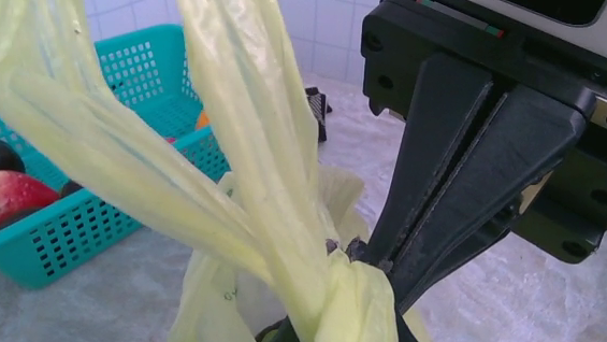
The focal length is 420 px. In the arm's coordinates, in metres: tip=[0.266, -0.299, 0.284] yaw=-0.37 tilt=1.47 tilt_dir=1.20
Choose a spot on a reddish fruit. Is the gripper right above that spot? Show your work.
Reddish fruit: at (19, 193)
Spot straight below the gripper: below the image
Offset right in the image ≈ -0.297 m
Offset up in the image ≈ 0.238 m
Image right, in the arm's axes = (cos(yaw), sin(yaw)) = (cos(-0.37), sin(-0.37)) = (0.932, -0.362)
Image up, in the arm's axes = (-sin(yaw), cos(yaw)) = (0.362, 0.932)
Move = offset right × image right + offset up × image up = -0.297 × (0.932, -0.362) + 0.238 × (0.362, 0.932) = (-0.191, 0.329) m
New position = tip + move = (0.266, -0.299) + (-0.191, 0.329) = (0.075, 0.030) m
Distance to move = √((-0.191)² + 0.329²) = 0.380 m
Lined up (within 0.02 m)? 0.380 ≥ 0.02, so no
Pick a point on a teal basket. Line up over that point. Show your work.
Teal basket: at (41, 247)
Spot straight below the gripper: below the image
Offset right in the image ≈ -0.231 m
Offset up in the image ≈ 0.166 m
Image right, in the arm's axes = (cos(yaw), sin(yaw)) = (cos(-0.37), sin(-0.37)) = (0.932, -0.362)
Image up, in the arm's axes = (-sin(yaw), cos(yaw)) = (0.362, 0.932)
Move = offset right × image right + offset up × image up = -0.231 × (0.932, -0.362) + 0.166 × (0.362, 0.932) = (-0.155, 0.238) m
New position = tip + move = (0.266, -0.299) + (-0.155, 0.238) = (0.111, -0.061) m
Distance to move = √((-0.155)² + 0.238²) = 0.284 m
Already lined up (within 0.02 m)? 0.284 ≥ 0.02, so no
